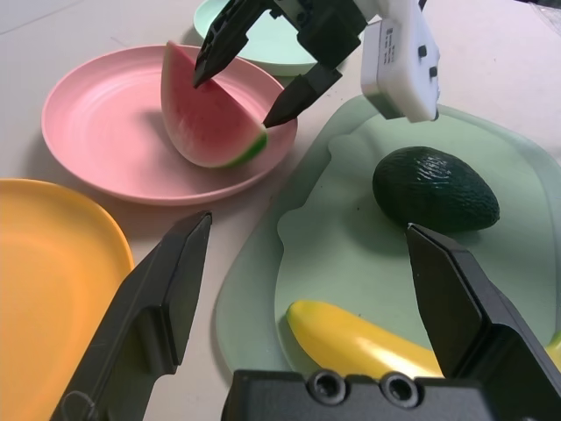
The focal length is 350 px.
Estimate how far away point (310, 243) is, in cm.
25.0
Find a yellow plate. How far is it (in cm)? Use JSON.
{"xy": [65, 252], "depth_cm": 23.2}
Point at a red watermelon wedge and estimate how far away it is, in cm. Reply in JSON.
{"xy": [211, 129], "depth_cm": 24.9}
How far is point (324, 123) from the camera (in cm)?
33.8
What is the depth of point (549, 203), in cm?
28.2
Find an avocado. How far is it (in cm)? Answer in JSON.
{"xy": [423, 186], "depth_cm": 22.6}
